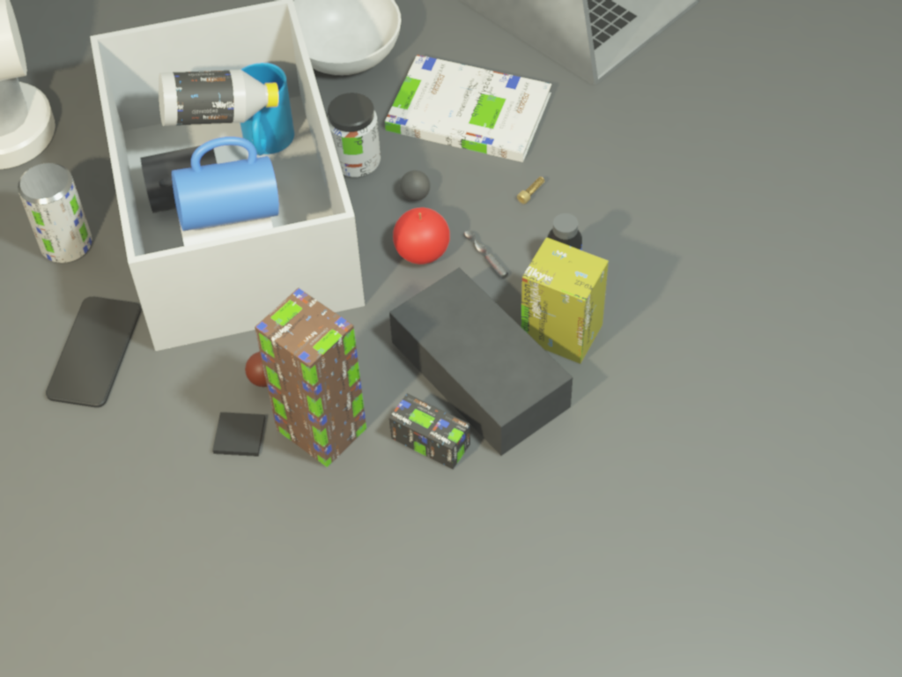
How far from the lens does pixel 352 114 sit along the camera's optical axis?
1971 millimetres

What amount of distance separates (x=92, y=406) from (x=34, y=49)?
0.629 m

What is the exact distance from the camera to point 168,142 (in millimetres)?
2083

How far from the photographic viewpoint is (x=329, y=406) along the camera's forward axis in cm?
170.5

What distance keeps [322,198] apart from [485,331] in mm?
340

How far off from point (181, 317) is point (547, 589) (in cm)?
54.2

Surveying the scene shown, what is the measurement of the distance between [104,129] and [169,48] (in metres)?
0.172

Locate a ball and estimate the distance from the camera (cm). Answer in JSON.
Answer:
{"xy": [415, 185], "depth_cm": 198.5}

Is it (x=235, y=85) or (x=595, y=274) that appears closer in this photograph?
(x=595, y=274)

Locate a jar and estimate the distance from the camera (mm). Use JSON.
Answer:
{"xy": [354, 133], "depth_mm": 1974}

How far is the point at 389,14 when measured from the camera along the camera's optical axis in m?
2.167

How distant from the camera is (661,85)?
83.74 inches

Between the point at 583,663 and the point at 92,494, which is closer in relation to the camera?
the point at 583,663

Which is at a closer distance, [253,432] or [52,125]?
[253,432]

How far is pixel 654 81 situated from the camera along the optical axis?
83.91 inches

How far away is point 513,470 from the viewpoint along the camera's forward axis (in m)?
1.775

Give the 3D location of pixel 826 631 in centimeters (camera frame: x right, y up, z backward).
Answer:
(39.9, -31.1, -165.0)

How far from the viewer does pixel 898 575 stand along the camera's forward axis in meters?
1.686

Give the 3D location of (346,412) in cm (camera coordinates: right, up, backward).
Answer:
(-11.7, -8.3, -174.6)
